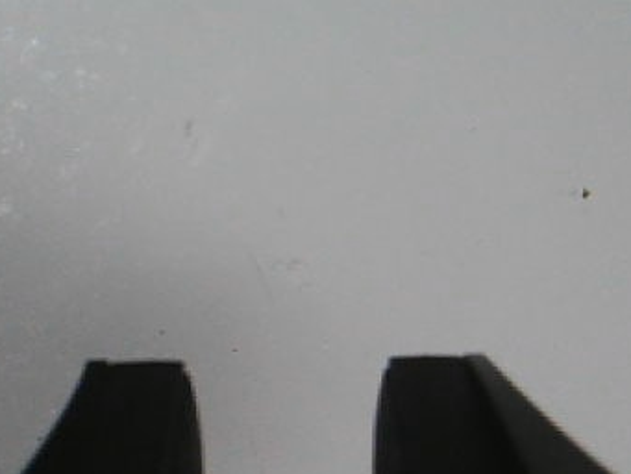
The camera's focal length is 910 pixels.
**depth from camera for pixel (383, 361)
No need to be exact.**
32 cm from the camera.

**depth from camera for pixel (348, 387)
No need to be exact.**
31 cm from the camera.

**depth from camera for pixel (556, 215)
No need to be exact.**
35 cm from the camera.

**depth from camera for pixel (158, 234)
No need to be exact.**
31 cm from the camera.

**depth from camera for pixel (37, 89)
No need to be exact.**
32 cm from the camera.

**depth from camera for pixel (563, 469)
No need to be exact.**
9 cm from the camera.

